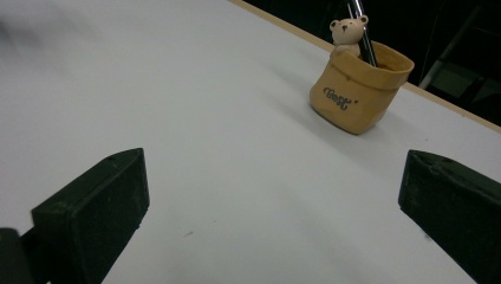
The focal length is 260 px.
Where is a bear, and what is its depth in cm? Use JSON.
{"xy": [346, 28], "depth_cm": 23.5}
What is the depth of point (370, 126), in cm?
27.3
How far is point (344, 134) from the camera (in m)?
0.28
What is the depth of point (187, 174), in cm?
20.3
